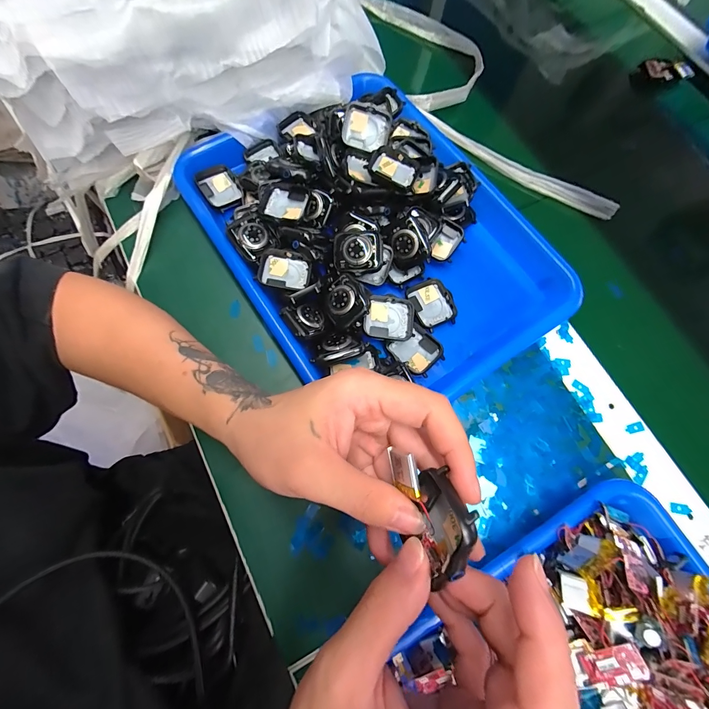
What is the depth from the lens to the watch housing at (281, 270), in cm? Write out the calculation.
Edges: (259, 265), (311, 275)
Real size across the line of sight ~ 4.6 cm
Size in pixels = sqrt((311 - 259)**2 + (275 - 265)**2) = 53 px
Focal length ~ 340 px
Distance from the camera = focal length * real size / size in pixels = 340 * 4.6 / 53 = 29.5 cm
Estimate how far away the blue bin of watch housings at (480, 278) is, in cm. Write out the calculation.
Edges: (178, 161), (579, 306)
Real size across the line of sight ~ 39.0 cm
Size in pixels = sqrt((579 - 178)**2 + (306 - 161)**2) = 426 px
Distance from the camera = focal length * real size / size in pixels = 340 * 39.0 / 426 = 31.1 cm
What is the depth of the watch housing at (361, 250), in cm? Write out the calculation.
Edges: (333, 252), (382, 252)
Real size across the line of sight ~ 4.3 cm
Size in pixels = 382 - 333 = 49 px
Distance from the camera = focal length * real size / size in pixels = 340 * 4.3 / 49 = 29.8 cm
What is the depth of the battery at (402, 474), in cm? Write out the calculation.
Edges: (388, 447), (420, 500)
Real size across the line of sight ~ 2.9 cm
Size in pixels = sqrt((420 - 388)**2 + (500 - 447)**2) = 62 px
Distance from the camera = focal length * real size / size in pixels = 340 * 2.9 / 62 = 15.9 cm
